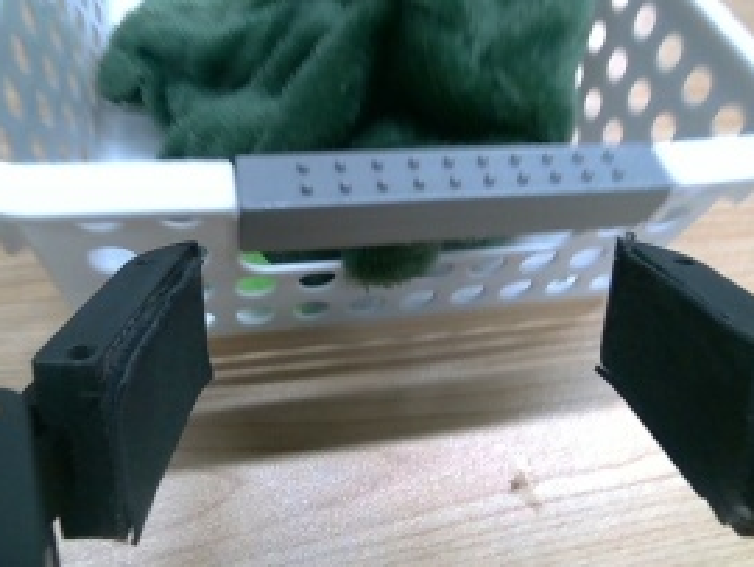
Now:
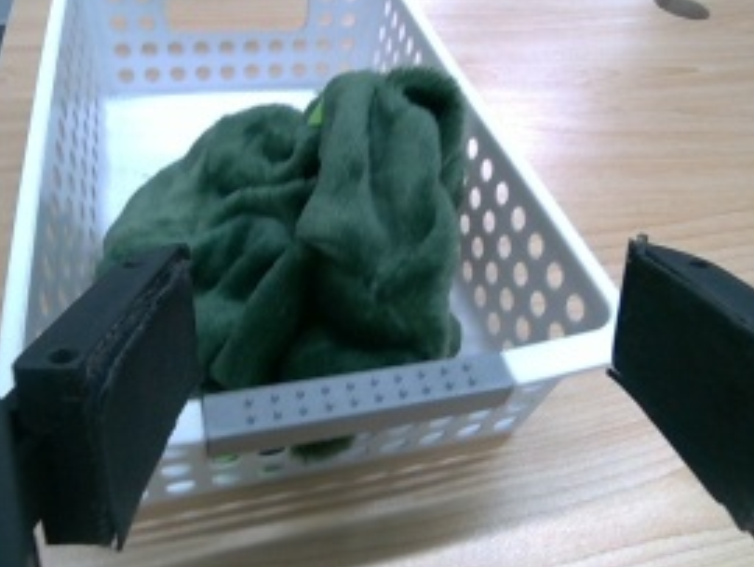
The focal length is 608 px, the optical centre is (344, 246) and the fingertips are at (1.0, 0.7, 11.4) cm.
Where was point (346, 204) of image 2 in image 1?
out of view
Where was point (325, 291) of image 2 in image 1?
[404, 60]
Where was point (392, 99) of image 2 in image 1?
out of view
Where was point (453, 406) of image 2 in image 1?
[582, 212]
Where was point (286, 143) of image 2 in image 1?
out of view
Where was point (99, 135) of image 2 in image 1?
out of view
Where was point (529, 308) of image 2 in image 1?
[650, 135]
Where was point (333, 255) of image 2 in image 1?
[423, 1]
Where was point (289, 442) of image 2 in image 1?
[352, 243]
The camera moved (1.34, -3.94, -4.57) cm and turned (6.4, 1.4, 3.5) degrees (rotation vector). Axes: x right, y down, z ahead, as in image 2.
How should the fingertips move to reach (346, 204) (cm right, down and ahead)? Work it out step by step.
Match in image 1: out of view, so can't triangulate
Depth by eye ≈ 18.1 cm
Right of the camera = (x - centre x) * depth / focal length = (346 - 344) * 18.1 / 608 = 0.1 cm
Down from the camera = (y - centre y) * depth / focal length = (204 - 246) * 18.1 / 608 = -1.3 cm
From the fingertips = (right, down, depth) - fingertips = (0.1, -1.3, 18.1) - (1.0, 0.7, 11.4) = (-0.9, -2.0, 6.7) cm
Is that point where the fingertips would close? no
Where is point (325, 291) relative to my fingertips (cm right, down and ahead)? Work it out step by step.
Match in image 1: (404, 60)
Lens distortion: small
Without the rotation = (404, 60) rotated by (-6.4, -1.4, -3.5) degrees = (379, 130)
Shift in y = 130 - 291 = -161 px
Pixels from centre = 130 - 246 = -116 px
Depth = (focal length * move down - pixels from centre * move ahead) / shift = (608 * (-3.94) - (-116) * (-4.57)) / (-161) = (-2395.52 - 530.12) / (-161) = -2925.64 / (-161) = 18.2 cm
Right of the camera = (x - centre x) * depth / focal length = (325 - 344) * 18.2 / 608 = -0.6 cm
Down from the camera = (y - centre y) * depth / focal length = (291 - 246) * 18.2 / 608 = 1.3 cm
From the fingertips = (right, down, depth) - fingertips = (-0.6, 1.3, 18.2) - (1.0, 0.7, 11.4) = (-1.6, 0.6, 6.8) cm
Is that point where the fingertips would close? no
